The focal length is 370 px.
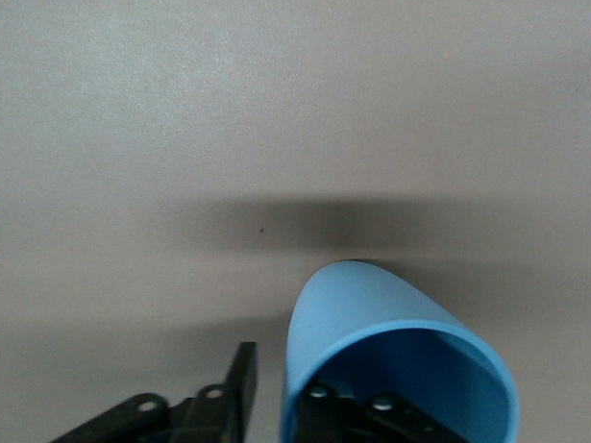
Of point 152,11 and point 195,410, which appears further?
point 152,11

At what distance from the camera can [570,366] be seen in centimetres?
25.1

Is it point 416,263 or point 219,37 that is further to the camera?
point 416,263

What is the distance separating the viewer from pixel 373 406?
0.108 m

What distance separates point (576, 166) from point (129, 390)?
0.988 ft

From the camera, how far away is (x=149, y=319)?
8.54 inches

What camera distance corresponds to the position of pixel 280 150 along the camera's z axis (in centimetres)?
20.1

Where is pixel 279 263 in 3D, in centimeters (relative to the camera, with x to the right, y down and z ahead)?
(-0.9, 2.4, 21.6)

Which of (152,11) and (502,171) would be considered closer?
(152,11)

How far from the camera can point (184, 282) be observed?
0.214 meters

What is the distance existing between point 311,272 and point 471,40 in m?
0.153

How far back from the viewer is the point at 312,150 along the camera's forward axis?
0.203 metres

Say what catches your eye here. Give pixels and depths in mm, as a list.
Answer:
- blue cup [392,374]: 198 mm

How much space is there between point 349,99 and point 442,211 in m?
0.085

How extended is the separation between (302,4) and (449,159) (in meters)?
0.114

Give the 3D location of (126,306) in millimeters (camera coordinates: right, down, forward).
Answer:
(-97, 49, 214)

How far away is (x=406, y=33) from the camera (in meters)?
0.192

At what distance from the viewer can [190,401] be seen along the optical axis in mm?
123
